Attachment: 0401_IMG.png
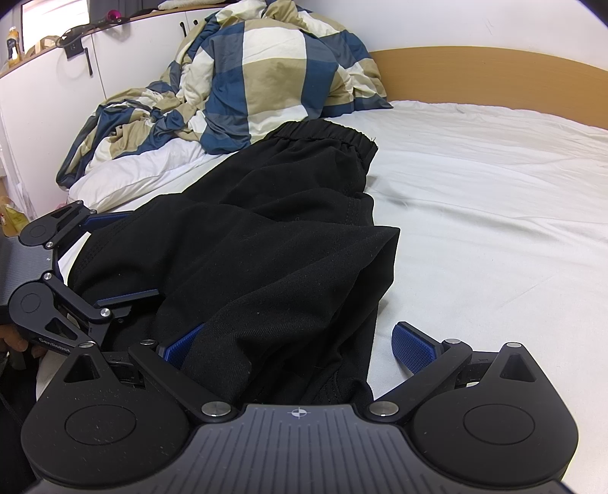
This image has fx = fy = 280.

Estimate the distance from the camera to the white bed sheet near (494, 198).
28.6 centimetres
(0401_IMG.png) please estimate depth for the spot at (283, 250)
13.9 centimetres
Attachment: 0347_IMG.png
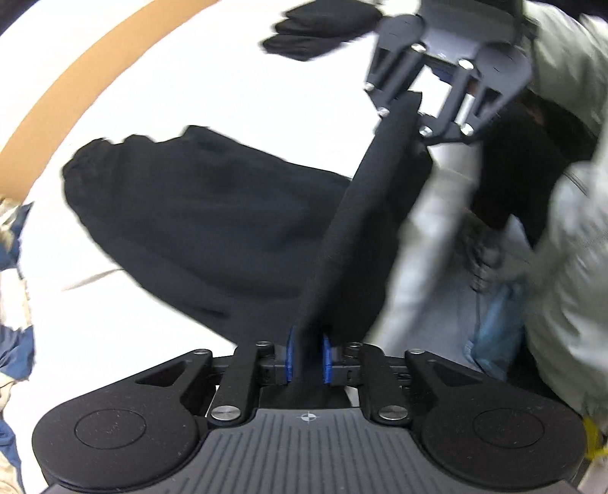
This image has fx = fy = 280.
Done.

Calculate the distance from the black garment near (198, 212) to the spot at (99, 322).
26.1 centimetres
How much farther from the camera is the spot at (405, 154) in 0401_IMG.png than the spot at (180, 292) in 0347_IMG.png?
12.8 centimetres
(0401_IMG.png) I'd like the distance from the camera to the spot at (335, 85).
83.6 centimetres
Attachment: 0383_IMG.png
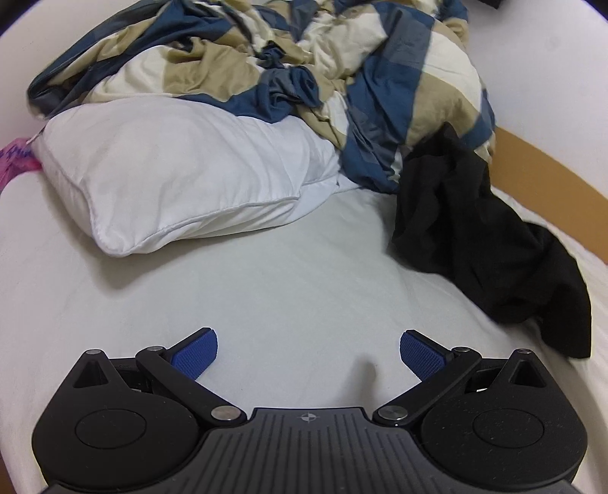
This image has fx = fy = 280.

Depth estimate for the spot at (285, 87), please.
27.5 centimetres
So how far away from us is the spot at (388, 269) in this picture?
24.8 centimetres
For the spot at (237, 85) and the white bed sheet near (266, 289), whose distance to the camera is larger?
the spot at (237, 85)
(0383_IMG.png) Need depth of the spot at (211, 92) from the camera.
24.7 centimetres
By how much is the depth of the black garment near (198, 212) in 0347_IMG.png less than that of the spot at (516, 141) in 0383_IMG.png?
33.2 centimetres
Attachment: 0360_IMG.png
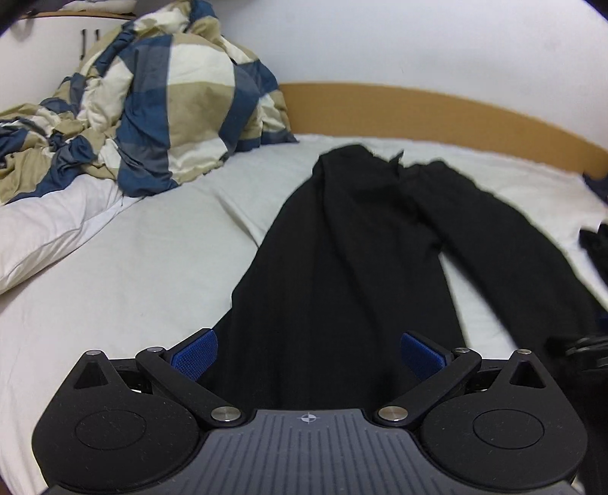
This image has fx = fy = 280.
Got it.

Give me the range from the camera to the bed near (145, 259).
31.2 centimetres
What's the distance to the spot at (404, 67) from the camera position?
82.6 centimetres
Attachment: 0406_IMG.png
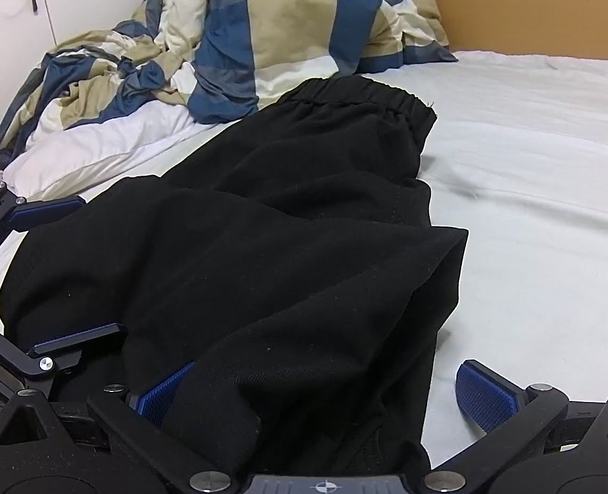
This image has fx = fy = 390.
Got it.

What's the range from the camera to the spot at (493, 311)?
19.4 centimetres
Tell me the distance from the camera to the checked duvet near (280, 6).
75.2 centimetres
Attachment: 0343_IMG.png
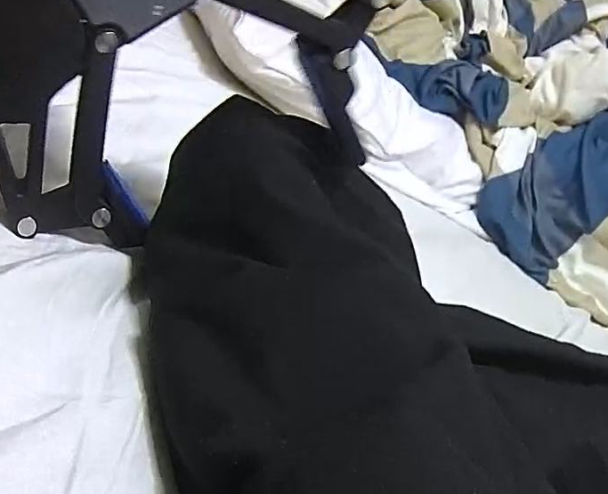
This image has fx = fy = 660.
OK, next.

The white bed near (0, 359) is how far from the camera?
17.5 centimetres
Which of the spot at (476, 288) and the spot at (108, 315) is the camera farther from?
the spot at (476, 288)
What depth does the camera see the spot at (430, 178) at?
76.9 centimetres
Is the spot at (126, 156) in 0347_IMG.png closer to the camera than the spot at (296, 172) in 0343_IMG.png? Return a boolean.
false
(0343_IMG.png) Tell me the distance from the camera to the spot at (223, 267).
22.2 centimetres
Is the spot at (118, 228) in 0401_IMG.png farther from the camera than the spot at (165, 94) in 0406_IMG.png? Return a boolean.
false
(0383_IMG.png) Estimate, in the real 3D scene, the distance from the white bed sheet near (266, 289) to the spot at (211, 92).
21.7 centimetres
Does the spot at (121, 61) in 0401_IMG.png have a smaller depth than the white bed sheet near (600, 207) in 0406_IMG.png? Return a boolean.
false
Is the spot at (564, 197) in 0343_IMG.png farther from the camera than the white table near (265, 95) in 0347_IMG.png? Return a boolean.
true
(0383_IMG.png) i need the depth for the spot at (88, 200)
11.7 centimetres
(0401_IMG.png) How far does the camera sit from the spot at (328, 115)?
91.6 centimetres
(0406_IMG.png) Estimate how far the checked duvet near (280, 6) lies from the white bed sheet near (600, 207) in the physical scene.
75.4 centimetres
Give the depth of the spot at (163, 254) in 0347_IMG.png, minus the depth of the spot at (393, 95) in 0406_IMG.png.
5.1 centimetres
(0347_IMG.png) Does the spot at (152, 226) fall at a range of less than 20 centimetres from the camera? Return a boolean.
false
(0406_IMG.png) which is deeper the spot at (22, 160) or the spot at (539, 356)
the spot at (22, 160)
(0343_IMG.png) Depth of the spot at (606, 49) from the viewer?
89.9 centimetres
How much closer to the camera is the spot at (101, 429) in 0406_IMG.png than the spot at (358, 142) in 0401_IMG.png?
19.2 centimetres
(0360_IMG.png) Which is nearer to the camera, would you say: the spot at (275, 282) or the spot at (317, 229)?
the spot at (275, 282)
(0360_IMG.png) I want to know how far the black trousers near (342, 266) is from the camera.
26.8 centimetres
